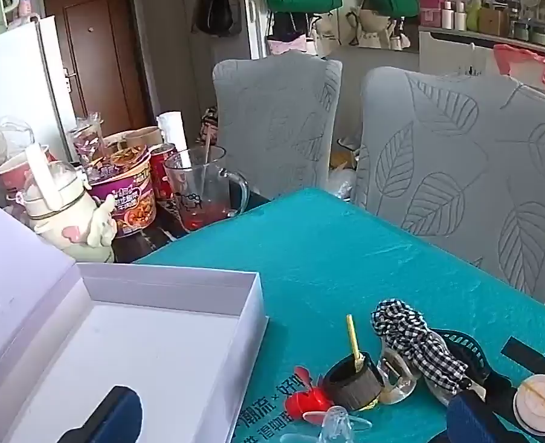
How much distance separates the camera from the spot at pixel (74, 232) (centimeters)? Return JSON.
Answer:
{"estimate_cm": 39.0}
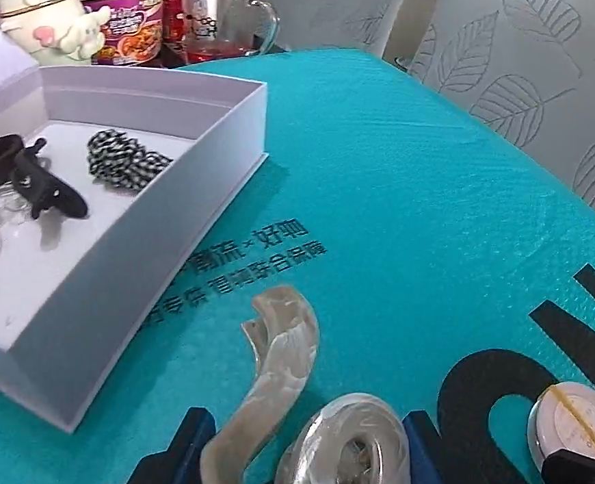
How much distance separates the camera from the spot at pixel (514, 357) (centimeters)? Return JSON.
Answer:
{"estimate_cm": 18.5}
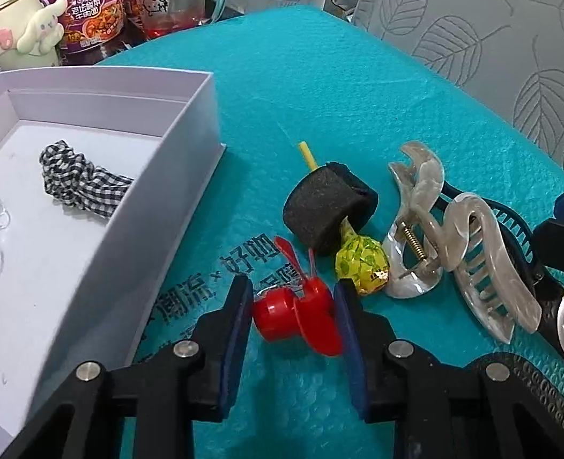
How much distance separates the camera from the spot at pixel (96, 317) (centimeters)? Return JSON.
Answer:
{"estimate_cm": 10.4}
